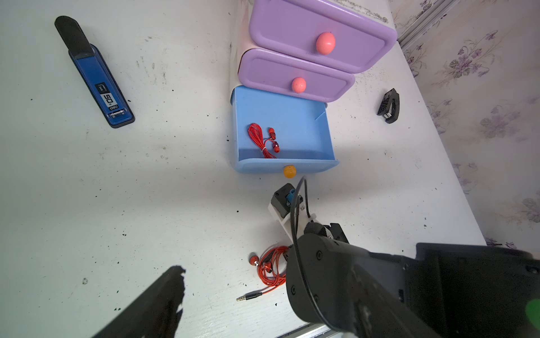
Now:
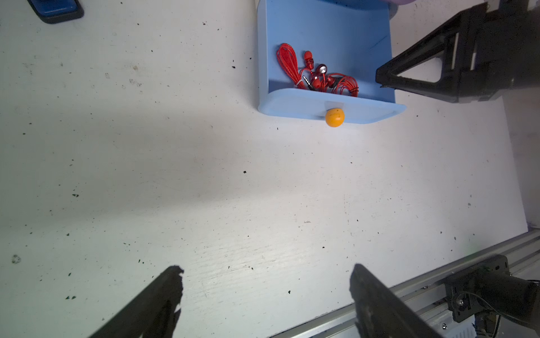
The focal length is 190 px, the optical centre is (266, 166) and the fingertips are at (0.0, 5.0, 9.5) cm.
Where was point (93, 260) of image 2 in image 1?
[133, 281]
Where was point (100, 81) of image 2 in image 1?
[142, 158]
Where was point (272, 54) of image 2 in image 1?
[244, 131]
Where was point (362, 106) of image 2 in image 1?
[308, 163]
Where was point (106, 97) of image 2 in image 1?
[145, 168]
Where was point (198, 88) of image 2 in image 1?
[204, 156]
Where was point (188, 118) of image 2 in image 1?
[198, 177]
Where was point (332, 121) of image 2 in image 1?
[287, 174]
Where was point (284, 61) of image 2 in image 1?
[252, 136]
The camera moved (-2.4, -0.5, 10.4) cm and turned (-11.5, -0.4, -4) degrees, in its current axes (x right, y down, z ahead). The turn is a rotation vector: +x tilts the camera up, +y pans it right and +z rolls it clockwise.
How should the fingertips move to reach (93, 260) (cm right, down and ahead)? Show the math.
In image 1: (133, 281)
Lens distortion: small
Without the rotation = (133, 281) rotated by (11.5, 0.4, 4) degrees = (141, 225)
Disparity in x = 141 − 93 = 48 px
Pixels from centre = 141 − 266 = -125 px
Depth = (focal length × move right − pixels from centre × move ahead) ÷ disparity = (190 × (-2.4) − (-125) × 10.4) ÷ 48 = (-456 − (-1300)) ÷ 48 = 844 ÷ 48 = 17.6 cm
Right of the camera ≈ -16.1 cm
Down from the camera ≈ 8.2 cm
From the fingertips = (right, down, depth) − fingertips = (-16.1, 8.2, 17.6) − (0.0, 5.0, 9.5) = (-16.1, 3.2, 8.1) cm
Between the fingers? no
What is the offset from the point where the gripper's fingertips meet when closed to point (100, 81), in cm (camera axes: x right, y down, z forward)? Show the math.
In image 1: (142, 158)
Lens distortion: small
Without the rotation = (142, 158) rotated by (11.5, 0.4, 4) degrees = (142, 110)
Disparity in x = 142 − 100 = 42 px
Pixels from centre = 142 − 266 = -124 px
Depth = (focal length × move right − pixels from centre × move ahead) ÷ disparity = (190 × (-2.4) − (-124) × 10.4) ÷ 42 = (-456 − (-1289.6)) ÷ 42 = 833.6 ÷ 42 = 19.8 cm
Right of the camera ≈ -17.4 cm
Down from the camera ≈ -8.4 cm
From the fingertips = (right, down, depth) − fingertips = (-17.4, -8.4, 19.8) − (0.0, 5.0, 9.5) = (-17.4, -13.4, 10.3) cm
Between the fingers? no
